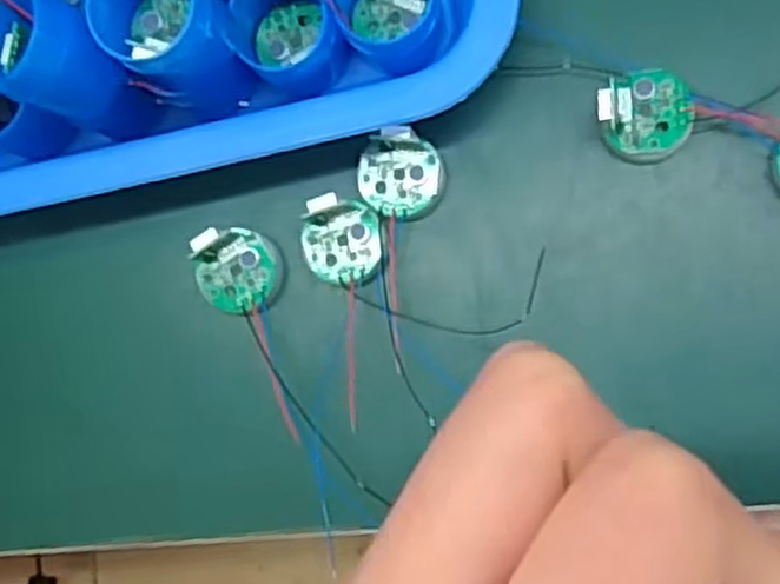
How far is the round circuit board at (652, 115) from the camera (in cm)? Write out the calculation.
Edge pixels: (596, 115), (695, 115)
Real size ≈ 2.8 cm
Size in pixels = 695 - 596 = 99 px
Focal length ≈ 920 px
Distance from the camera = focal length · real size / size in pixels = 920 · 2.8 / 99 = 26.0 cm
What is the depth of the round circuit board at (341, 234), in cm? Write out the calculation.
Edge pixels: (335, 193), (335, 286)
Real size ≈ 2.8 cm
Size in pixels = 286 - 193 = 93 px
Distance from the camera = focal length · real size / size in pixels = 920 · 2.8 / 93 = 27.7 cm
